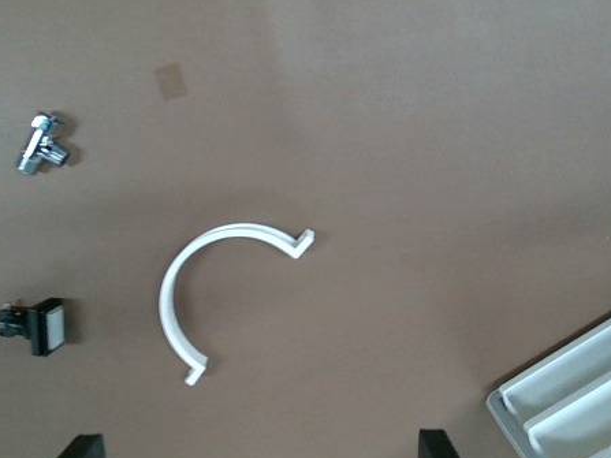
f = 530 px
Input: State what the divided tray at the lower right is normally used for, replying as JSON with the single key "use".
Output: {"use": "holding and sorting small items"}
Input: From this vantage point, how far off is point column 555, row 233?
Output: ~534 mm
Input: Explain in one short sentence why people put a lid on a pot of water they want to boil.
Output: A lid traps heat and steam, so the water boils sooner.
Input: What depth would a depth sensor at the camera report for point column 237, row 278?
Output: ~528 mm
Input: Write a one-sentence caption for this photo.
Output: A curved white part and a few small items lie spread out on a plain brown surface.
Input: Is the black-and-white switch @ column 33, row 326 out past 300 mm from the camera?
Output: yes
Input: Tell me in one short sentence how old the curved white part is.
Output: I can't tell the age of the curved white part from a photo.
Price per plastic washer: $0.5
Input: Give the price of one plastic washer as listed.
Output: $0.5 per washer
